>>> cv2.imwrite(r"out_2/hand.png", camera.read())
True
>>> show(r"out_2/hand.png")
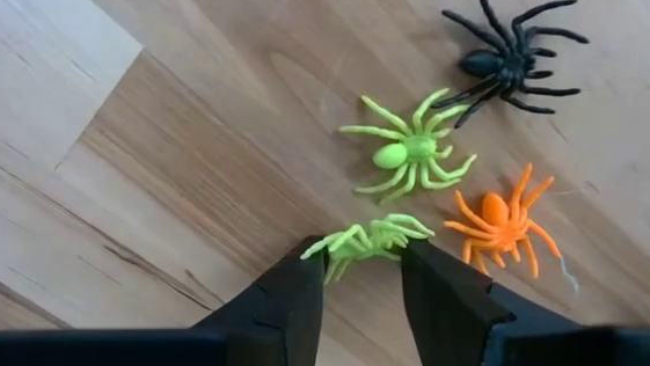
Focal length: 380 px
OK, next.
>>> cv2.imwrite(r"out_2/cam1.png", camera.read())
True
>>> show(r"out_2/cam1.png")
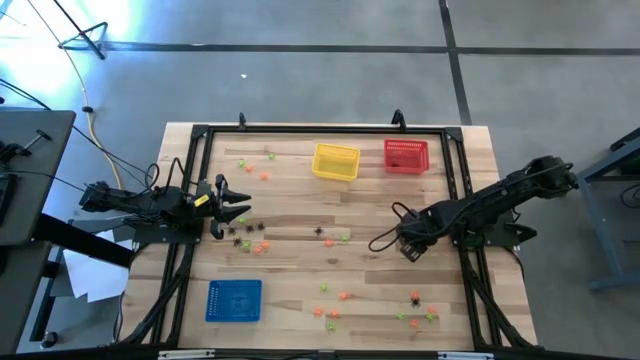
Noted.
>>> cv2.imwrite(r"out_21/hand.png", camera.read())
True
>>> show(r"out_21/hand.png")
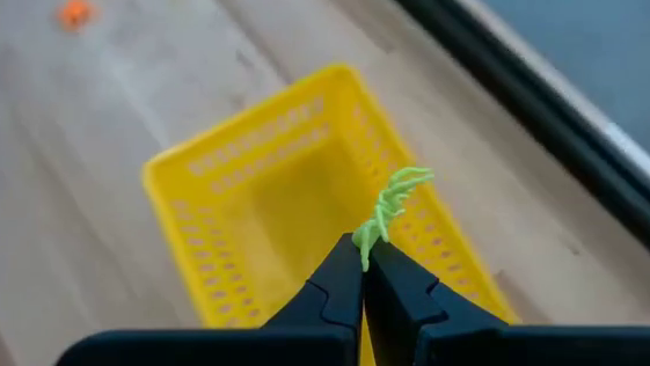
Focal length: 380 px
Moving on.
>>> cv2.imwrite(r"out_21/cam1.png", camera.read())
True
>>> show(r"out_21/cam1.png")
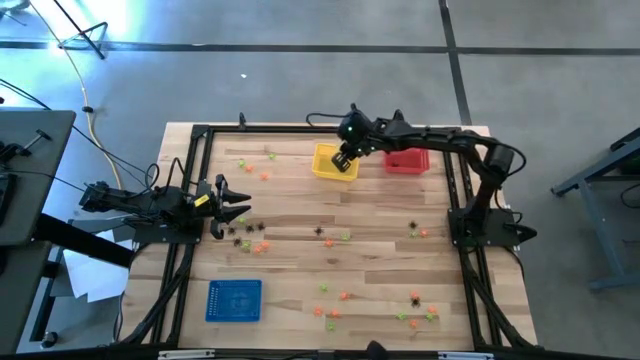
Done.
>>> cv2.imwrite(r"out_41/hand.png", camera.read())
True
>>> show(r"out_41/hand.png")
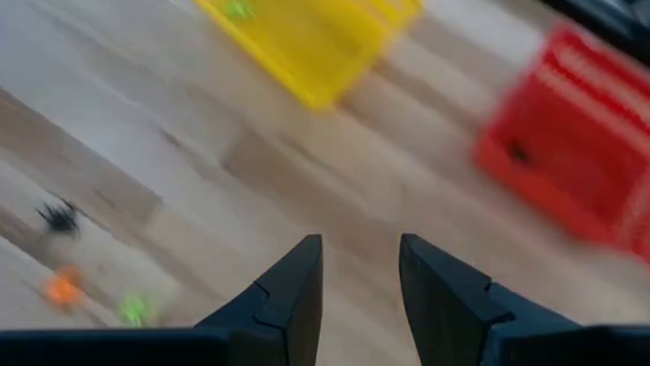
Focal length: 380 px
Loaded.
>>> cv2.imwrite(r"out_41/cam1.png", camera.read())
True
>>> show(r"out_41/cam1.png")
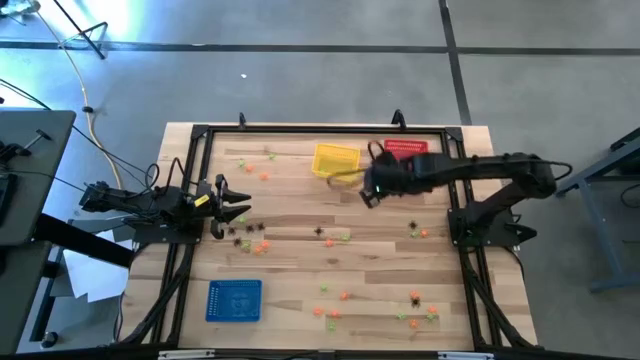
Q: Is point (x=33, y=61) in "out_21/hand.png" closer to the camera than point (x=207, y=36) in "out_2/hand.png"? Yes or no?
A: no
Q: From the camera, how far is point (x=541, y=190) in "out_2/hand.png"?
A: 93 mm
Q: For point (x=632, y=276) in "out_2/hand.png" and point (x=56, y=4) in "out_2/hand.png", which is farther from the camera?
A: point (x=632, y=276) in "out_2/hand.png"
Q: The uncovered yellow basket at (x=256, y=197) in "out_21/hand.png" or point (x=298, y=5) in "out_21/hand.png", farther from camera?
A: point (x=298, y=5) in "out_21/hand.png"
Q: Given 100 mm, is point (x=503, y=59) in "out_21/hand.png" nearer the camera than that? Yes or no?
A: no
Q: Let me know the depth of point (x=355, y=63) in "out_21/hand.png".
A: 243 mm
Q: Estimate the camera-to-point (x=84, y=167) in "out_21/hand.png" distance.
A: 238 mm
